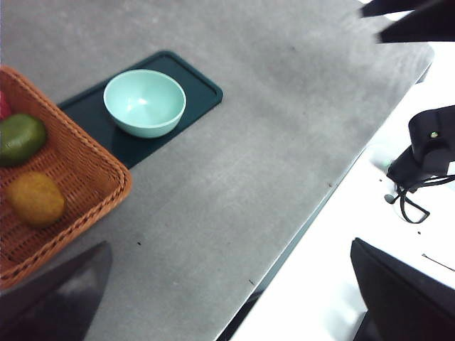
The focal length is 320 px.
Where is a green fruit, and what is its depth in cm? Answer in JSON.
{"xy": [23, 131], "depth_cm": 41.9}
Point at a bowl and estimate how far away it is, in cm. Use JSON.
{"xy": [144, 99], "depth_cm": 55.5}
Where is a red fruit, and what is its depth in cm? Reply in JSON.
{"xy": [5, 110], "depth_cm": 43.3}
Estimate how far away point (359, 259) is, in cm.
11.3
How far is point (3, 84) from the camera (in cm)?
47.1
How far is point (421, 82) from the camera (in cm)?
80.8
